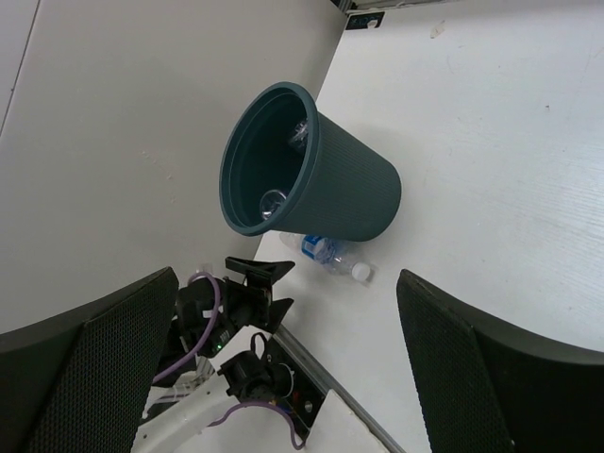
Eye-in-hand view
sensor-to-spot at (475, 199) distance	54.3 cm
distance camera to the spot at (482, 99)	56.4 cm
the spot at (266, 304) distance from the spot at (360, 186)	25.1 cm
deeper object, the spot at (192, 67) vs the spot at (266, 304)	the spot at (192, 67)
the spot at (45, 75) range from camera	59.8 cm
